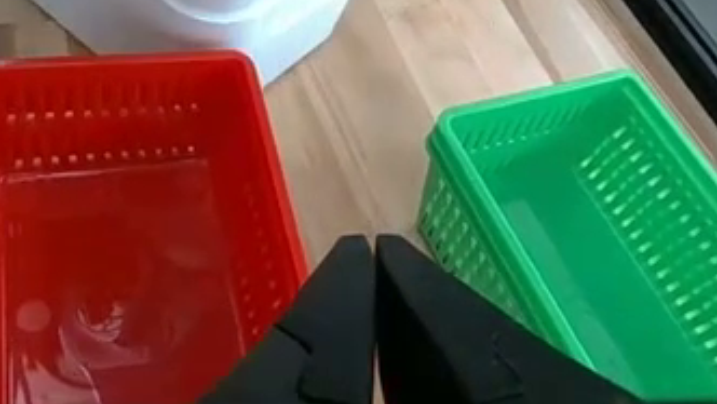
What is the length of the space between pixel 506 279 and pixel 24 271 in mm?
187

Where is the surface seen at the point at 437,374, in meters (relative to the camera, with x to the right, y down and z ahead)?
(0.008, 0.017, 0.072)

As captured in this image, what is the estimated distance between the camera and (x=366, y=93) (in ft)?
1.242

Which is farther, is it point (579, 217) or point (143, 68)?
point (579, 217)

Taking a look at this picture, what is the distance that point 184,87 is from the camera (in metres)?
0.276

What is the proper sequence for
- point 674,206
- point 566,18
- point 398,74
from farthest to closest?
1. point 566,18
2. point 398,74
3. point 674,206

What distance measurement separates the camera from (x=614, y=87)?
13.06 inches

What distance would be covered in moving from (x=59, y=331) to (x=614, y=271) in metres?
0.251

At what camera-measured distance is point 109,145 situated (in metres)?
0.289

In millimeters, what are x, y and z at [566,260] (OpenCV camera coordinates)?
(100, 27, 349)

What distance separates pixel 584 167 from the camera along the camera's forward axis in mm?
361

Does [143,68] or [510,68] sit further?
[510,68]

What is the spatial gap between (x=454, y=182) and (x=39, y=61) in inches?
6.53

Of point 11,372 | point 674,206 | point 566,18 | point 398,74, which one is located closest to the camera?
point 11,372

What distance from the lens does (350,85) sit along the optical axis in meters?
0.379

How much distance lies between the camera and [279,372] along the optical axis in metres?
0.065

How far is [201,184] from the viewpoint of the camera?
30.9 cm

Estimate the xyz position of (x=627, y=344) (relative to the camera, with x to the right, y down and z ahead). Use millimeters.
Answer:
(122, 64, 334)

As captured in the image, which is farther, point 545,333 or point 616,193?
point 616,193

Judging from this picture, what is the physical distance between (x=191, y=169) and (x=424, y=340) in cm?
25.1

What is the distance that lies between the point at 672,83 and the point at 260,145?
0.312 metres

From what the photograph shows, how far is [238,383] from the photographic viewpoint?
0.207ft

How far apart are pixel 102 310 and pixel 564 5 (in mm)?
353
